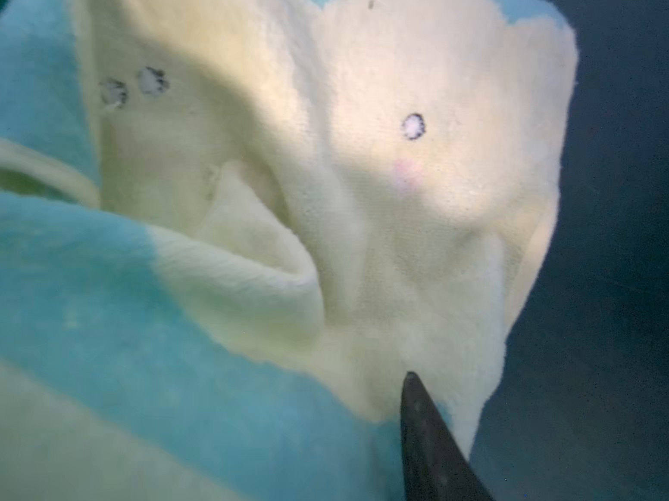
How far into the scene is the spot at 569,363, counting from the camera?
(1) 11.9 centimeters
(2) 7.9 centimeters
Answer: 1
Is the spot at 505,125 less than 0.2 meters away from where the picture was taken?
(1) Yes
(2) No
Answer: 1
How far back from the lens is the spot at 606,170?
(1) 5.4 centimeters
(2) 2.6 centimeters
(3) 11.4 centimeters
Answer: 3
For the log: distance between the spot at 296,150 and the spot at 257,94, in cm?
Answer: 2.1 centimeters
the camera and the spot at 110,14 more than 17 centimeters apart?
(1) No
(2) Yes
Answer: 1
